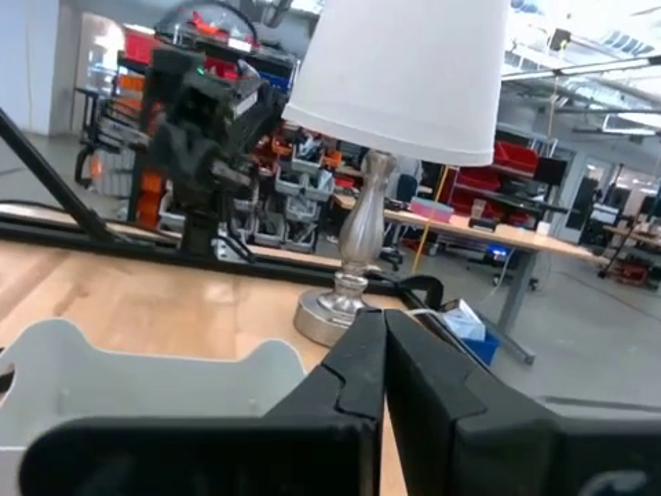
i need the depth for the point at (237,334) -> approx. 506mm
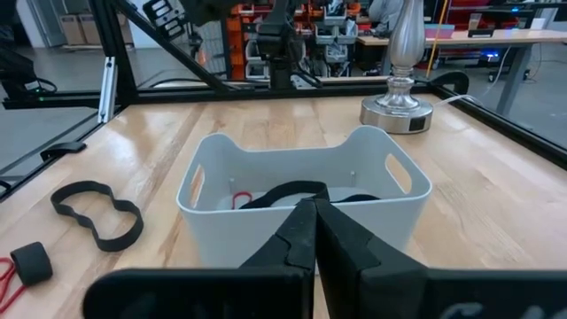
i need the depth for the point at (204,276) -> approx. 35mm
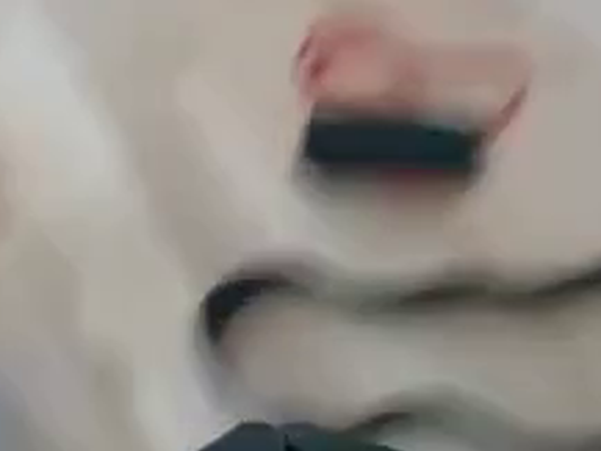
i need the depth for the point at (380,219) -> approx. 282mm
